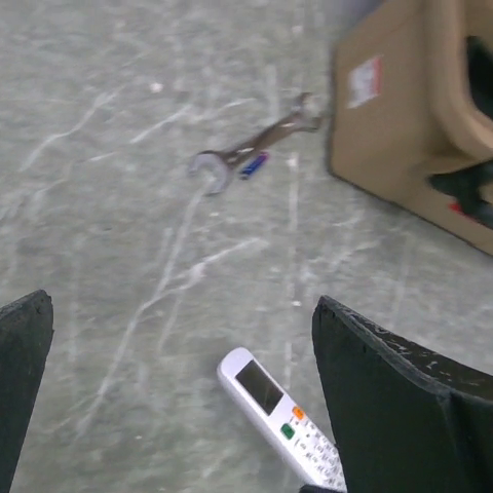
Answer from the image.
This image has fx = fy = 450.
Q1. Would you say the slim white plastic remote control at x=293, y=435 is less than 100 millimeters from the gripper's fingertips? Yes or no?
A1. No

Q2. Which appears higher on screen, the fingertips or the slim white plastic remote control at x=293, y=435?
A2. The fingertips

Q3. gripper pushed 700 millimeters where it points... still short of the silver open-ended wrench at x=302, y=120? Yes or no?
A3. No

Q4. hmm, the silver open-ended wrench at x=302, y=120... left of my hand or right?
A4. right

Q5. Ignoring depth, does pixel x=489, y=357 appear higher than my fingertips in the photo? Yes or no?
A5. No

